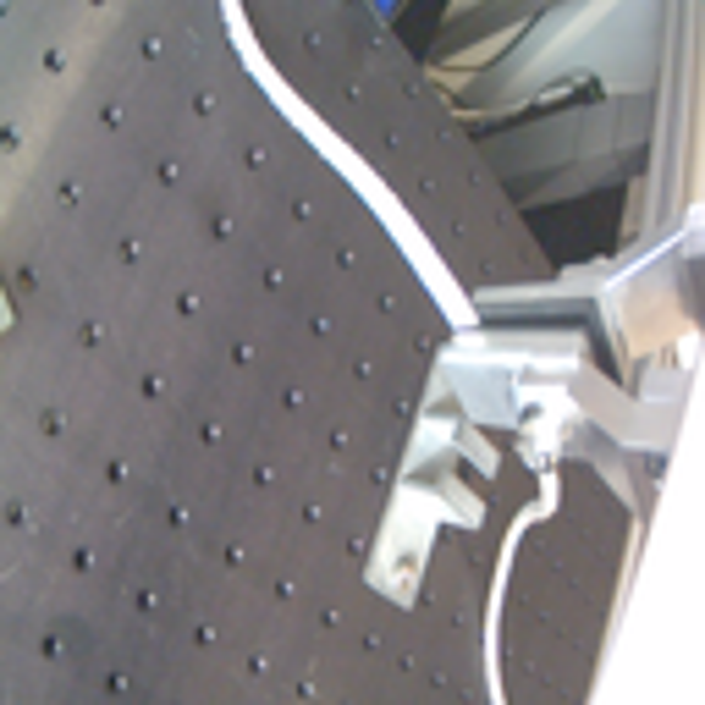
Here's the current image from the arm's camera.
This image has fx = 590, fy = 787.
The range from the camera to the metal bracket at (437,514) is 26 cm.
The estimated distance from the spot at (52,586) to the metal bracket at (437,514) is 16 cm.
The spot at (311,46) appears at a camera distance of 23 cm.
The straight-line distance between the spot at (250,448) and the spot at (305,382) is 3 cm.
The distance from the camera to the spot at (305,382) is 23 cm.
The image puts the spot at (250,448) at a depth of 22 cm.
